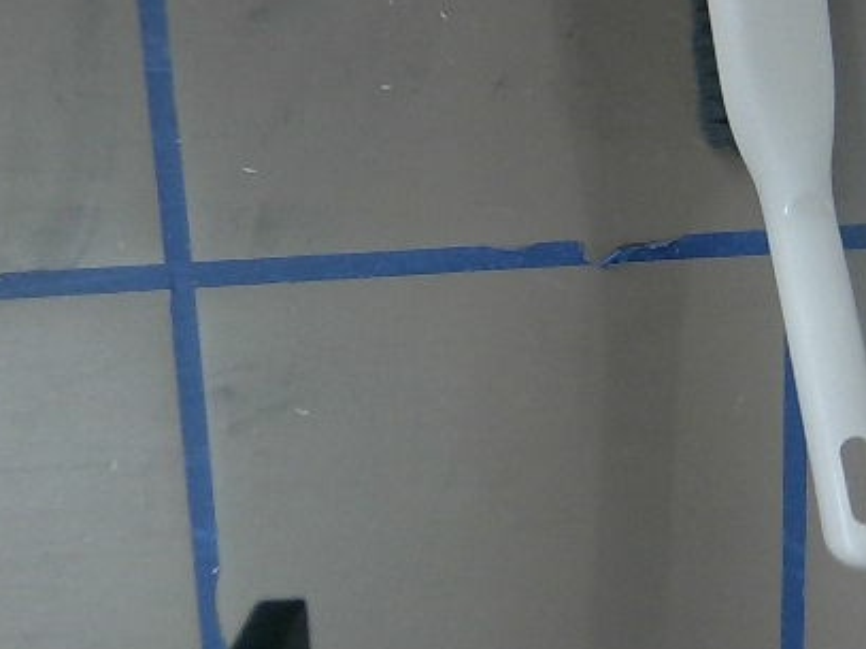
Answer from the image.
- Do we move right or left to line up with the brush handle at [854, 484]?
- right
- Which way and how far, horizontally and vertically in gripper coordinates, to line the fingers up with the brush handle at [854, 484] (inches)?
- right by 3.5 in / down by 1.2 in
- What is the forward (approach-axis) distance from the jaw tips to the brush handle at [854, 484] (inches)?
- approximately 6.0 in
